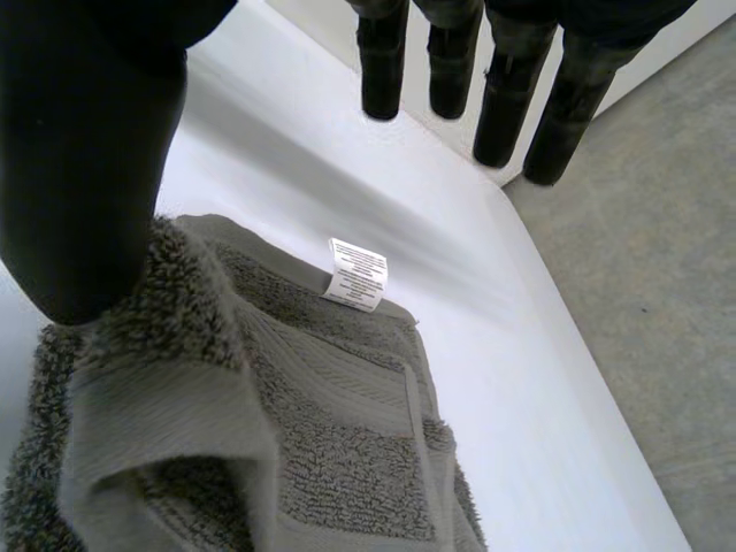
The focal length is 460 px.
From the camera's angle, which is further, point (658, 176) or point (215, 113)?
point (658, 176)

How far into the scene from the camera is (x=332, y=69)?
578 millimetres

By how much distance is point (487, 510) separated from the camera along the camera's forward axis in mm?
309

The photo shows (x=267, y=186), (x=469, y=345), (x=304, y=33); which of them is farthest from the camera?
(x=304, y=33)

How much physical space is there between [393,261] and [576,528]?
276 millimetres

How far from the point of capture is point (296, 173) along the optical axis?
371 mm

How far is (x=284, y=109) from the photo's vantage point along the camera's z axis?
41.9cm

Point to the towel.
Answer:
(334, 392)

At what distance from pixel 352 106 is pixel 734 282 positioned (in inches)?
22.35

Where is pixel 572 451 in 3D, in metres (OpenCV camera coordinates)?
(0.213, 0.184, 0.461)

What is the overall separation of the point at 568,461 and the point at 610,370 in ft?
1.02

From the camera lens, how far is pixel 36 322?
17.0 centimetres

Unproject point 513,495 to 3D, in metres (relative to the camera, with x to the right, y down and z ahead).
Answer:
(0.114, 0.169, 0.342)

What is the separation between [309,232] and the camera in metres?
0.34

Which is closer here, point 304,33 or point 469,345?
point 469,345

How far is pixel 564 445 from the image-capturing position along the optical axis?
45.4cm

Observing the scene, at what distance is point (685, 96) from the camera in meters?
0.74

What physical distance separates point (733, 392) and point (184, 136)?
704 millimetres
